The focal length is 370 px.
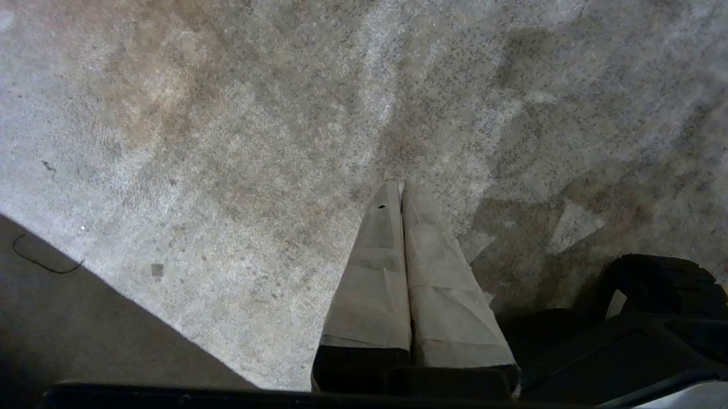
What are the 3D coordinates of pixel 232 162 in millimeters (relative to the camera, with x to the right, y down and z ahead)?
(-164, -59, 460)

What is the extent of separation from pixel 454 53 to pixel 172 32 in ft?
1.048

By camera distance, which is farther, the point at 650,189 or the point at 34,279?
the point at 34,279

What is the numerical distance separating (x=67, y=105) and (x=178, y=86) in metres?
0.145

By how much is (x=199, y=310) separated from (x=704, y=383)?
0.553 metres

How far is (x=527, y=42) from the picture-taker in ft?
1.318

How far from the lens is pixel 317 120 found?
1.442 feet

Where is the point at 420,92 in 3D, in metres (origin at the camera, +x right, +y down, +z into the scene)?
(0.065, -0.136, 0.425)

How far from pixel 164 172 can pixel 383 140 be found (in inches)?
11.10

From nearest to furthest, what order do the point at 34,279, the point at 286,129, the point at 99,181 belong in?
the point at 286,129 → the point at 99,181 → the point at 34,279

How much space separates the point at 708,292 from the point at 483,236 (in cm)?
23.1

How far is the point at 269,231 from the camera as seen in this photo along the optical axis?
1.601 feet

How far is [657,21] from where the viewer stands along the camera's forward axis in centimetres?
38.9

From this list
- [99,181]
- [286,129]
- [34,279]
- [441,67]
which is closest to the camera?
[441,67]

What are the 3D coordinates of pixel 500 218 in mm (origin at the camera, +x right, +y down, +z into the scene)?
(175, 11, 469)

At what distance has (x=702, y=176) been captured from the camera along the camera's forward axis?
1.444 ft

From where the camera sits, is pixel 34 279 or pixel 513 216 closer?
pixel 513 216

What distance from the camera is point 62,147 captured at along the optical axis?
46.6 cm

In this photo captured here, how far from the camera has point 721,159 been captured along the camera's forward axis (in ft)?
1.421

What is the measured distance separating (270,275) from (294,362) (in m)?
0.151

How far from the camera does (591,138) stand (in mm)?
432

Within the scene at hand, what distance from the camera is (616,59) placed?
1.323ft

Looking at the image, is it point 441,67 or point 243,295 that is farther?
point 243,295
